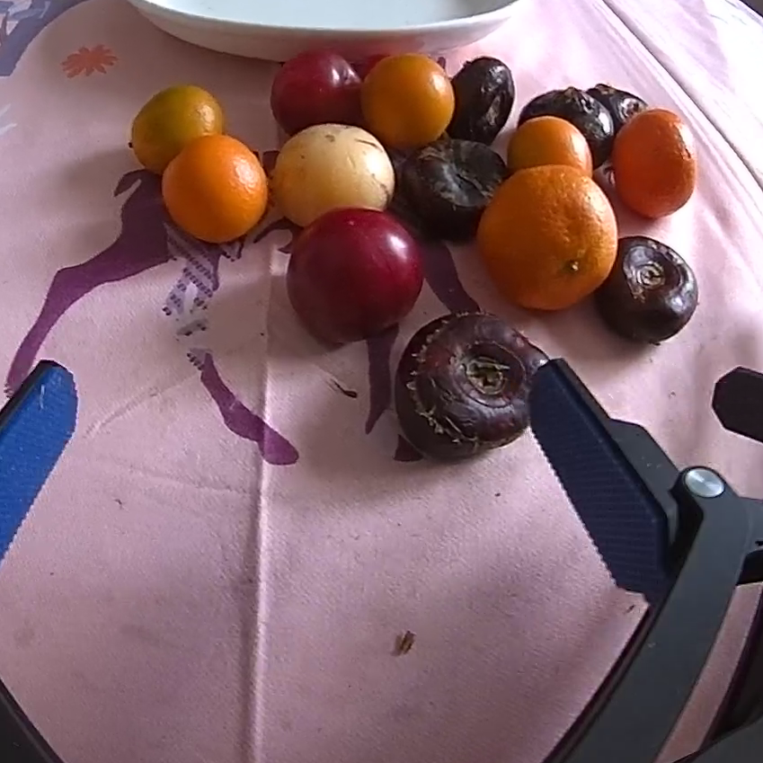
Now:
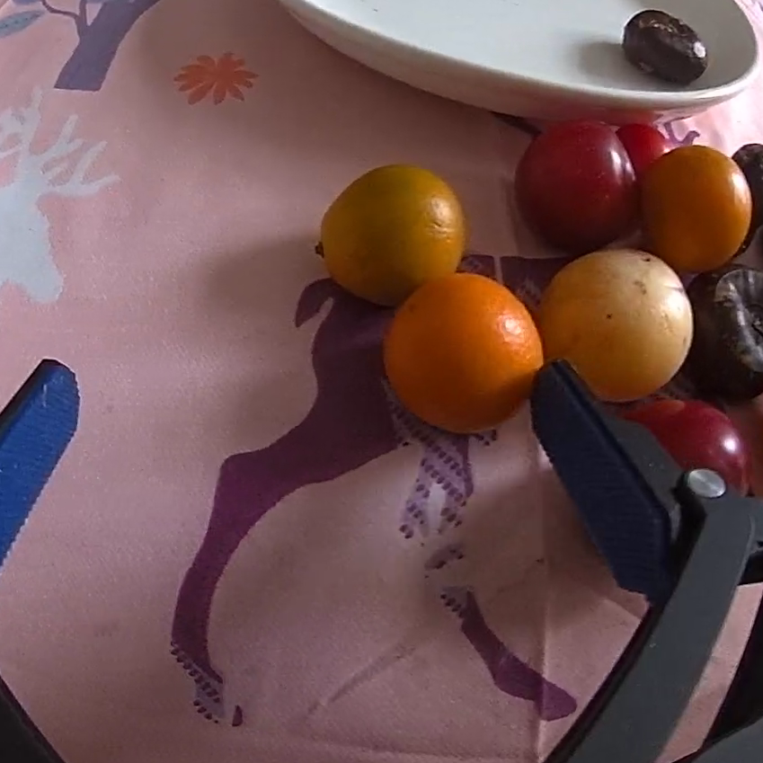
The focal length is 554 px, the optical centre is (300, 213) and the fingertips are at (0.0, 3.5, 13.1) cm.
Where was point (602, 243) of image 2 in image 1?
[319, 122]
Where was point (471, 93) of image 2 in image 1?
[263, 49]
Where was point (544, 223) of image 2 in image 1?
[287, 119]
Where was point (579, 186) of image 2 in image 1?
[305, 88]
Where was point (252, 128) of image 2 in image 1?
[109, 89]
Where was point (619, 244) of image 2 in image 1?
[331, 122]
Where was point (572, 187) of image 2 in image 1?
[301, 90]
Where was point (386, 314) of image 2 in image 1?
[164, 172]
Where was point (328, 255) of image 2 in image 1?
[134, 146]
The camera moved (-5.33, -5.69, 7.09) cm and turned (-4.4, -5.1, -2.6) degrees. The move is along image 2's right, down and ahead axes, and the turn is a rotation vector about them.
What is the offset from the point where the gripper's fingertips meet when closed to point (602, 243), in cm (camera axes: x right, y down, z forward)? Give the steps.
In image 1: (319, 122)
Lens distortion: too large to triangulate
Depth by eye ≈ 14.1 cm
Right of the camera ≈ 8.6 cm
Down from the camera ≈ 0.8 cm
Offset = (right, down, depth) - fingertips = (8.6, 0.8, 14.1) - (0.0, 3.5, 13.1) = (8.6, -2.7, 1.0) cm
Between the fingers? no
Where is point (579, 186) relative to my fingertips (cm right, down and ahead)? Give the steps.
In image 1: (305, 88)
Lens distortion: too large to triangulate
Depth by eye ≈ 13.7 cm
Right of the camera ≈ 7.6 cm
Down from the camera ≈ -0.7 cm
Offset = (right, down, depth) - fingertips = (7.6, -0.7, 13.7) - (0.0, 3.5, 13.1) = (7.6, -4.2, 0.6) cm
Between the fingers? no
